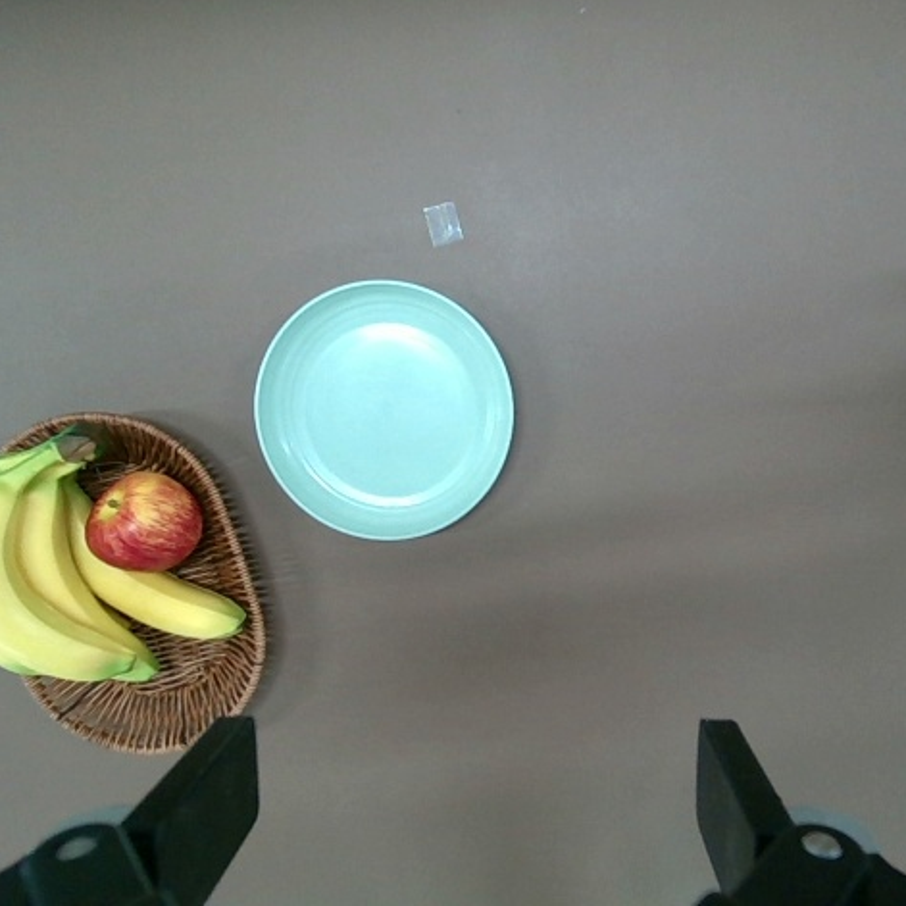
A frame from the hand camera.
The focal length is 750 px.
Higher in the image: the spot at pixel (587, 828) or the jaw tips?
the jaw tips
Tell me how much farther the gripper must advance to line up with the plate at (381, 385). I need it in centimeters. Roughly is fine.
43
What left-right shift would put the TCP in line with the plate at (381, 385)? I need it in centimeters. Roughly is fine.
10 to the left
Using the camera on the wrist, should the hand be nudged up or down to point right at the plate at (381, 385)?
up
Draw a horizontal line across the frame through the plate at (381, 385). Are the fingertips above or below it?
below
